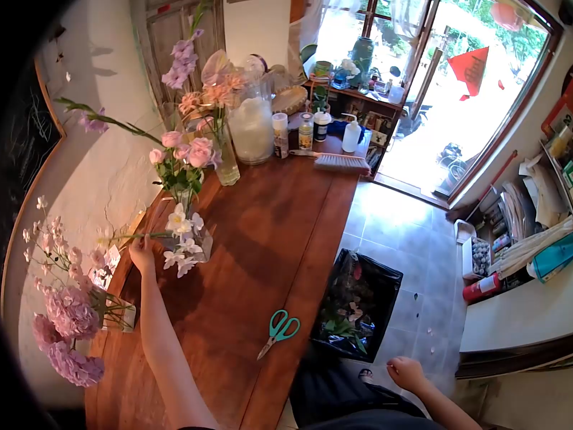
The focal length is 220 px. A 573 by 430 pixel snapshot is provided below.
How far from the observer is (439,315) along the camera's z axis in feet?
3.864

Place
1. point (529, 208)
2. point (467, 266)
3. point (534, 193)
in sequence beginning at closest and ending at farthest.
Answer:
point (534, 193) → point (529, 208) → point (467, 266)

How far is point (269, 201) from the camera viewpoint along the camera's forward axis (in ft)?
2.973

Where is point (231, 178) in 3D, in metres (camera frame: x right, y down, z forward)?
(-0.255, -0.165, 0.978)

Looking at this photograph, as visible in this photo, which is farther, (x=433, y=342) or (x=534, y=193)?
(x=433, y=342)

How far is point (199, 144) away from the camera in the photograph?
19.80 inches

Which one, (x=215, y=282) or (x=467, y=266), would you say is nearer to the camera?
(x=215, y=282)

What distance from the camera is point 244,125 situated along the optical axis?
86.1 centimetres

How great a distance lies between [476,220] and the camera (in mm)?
1463

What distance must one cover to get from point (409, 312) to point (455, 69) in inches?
66.83

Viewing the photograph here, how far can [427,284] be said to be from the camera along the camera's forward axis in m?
1.333

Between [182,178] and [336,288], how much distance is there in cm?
96.9

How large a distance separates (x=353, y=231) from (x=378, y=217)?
10.66 inches

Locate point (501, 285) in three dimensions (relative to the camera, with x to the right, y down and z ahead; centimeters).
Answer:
(137.7, 45.5, 86.1)

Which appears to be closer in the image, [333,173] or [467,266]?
[333,173]

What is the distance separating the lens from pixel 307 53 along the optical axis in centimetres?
128.5

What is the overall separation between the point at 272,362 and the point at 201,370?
0.269 m

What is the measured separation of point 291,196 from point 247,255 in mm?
306

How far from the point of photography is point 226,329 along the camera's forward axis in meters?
0.648

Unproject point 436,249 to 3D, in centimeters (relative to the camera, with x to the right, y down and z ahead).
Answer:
(123.3, 28.5, 150.9)

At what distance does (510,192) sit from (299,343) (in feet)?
5.561

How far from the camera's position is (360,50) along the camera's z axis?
1.083 metres

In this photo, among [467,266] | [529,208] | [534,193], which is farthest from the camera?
[467,266]
